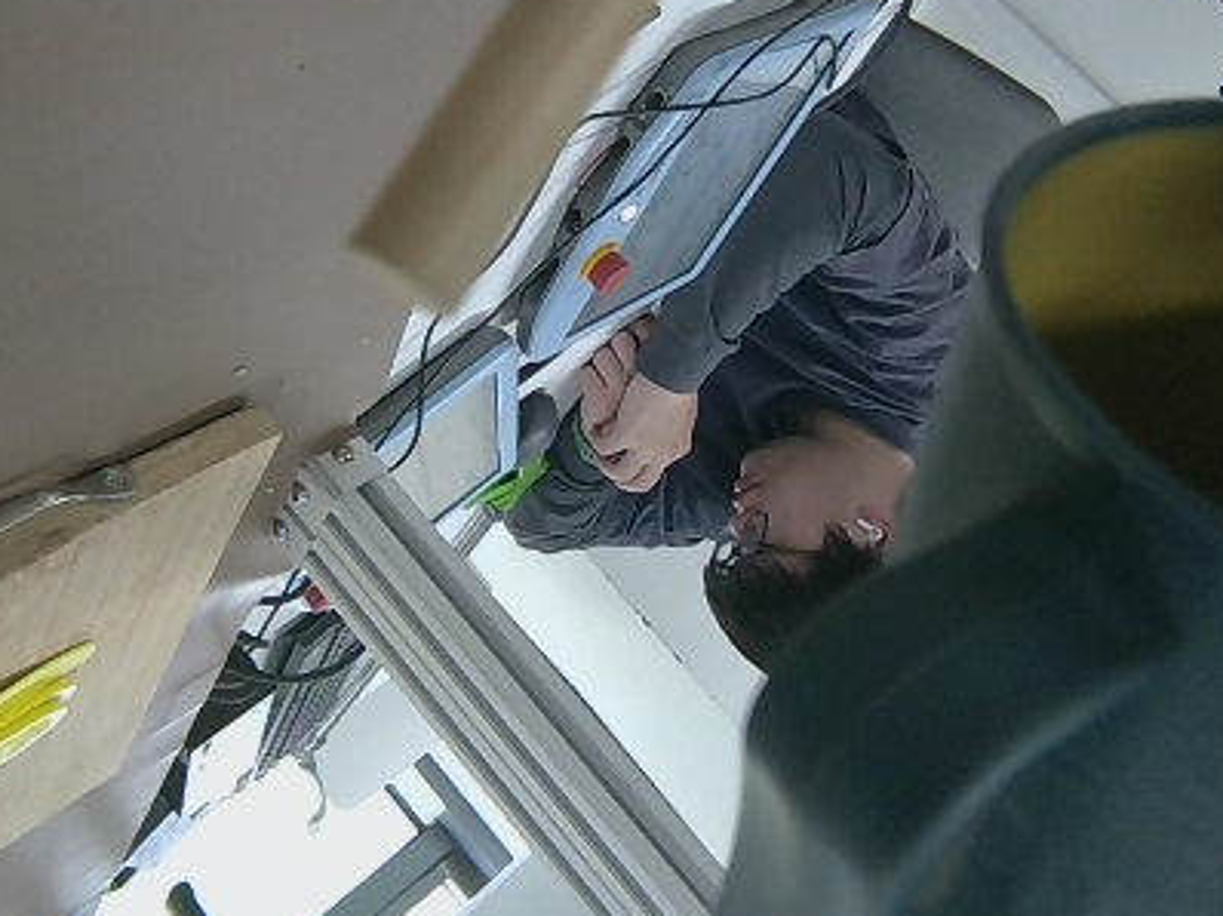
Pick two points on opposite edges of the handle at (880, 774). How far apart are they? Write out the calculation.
True size ~ 1.6 cm
Edges: (766, 688), (955, 831)
Size in the image = sqrt((955 - 766)**2 + (831 - 688)**2) = 237 px
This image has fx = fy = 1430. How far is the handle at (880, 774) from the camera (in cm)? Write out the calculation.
Depth = focal length * true size / size in the image = 1430 * 1.6 / 237 = 9.7 cm
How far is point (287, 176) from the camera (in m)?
0.41
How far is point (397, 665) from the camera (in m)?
0.61
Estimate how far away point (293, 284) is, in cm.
47.1
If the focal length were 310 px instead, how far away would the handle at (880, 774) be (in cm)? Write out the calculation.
Depth = focal length * true size / size in the image = 310 * 1.6 / 237 = 2.1 cm
